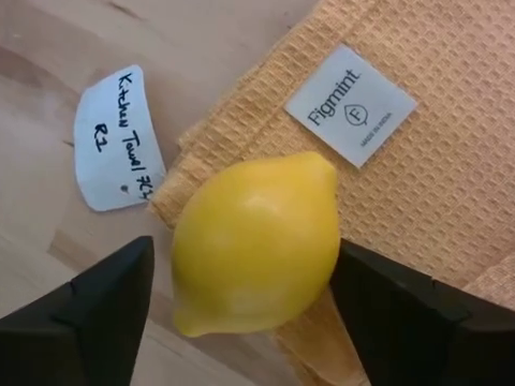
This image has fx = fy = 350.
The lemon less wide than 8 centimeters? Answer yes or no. yes
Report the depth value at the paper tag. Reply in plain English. Somewhere near 12.4 centimeters.
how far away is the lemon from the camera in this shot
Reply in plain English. 8.4 centimeters, roughly.
